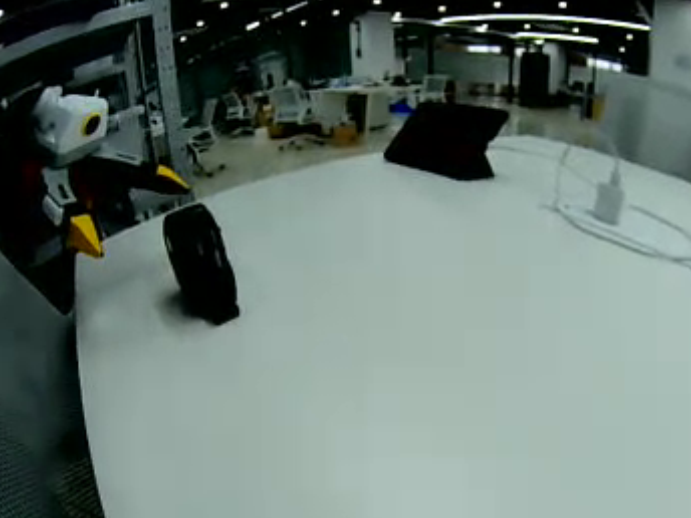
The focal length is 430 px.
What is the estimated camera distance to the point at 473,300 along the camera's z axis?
0.333 meters

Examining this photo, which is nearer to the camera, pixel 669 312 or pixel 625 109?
pixel 669 312

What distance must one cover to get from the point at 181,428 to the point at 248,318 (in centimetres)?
11.7

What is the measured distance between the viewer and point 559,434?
0.656 ft

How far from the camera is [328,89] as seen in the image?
4.387 metres

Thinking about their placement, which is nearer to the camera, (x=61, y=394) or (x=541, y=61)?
(x=61, y=394)

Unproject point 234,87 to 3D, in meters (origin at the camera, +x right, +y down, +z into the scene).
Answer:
(-1.539, -2.384, 5.349)

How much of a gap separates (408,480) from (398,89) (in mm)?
4890

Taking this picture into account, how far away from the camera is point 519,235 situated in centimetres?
44.5

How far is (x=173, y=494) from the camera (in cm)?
19.0

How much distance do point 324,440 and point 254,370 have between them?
0.083 m

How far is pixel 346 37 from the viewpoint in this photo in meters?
5.615

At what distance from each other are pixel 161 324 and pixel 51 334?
0.450 feet

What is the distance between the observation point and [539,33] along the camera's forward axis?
16.217 feet

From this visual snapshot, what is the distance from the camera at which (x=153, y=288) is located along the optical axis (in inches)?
16.22

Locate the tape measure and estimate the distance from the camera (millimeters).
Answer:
(201, 264), 348 millimeters

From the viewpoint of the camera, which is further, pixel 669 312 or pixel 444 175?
pixel 444 175

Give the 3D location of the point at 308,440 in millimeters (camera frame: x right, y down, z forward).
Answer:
(-22, 98, 218)
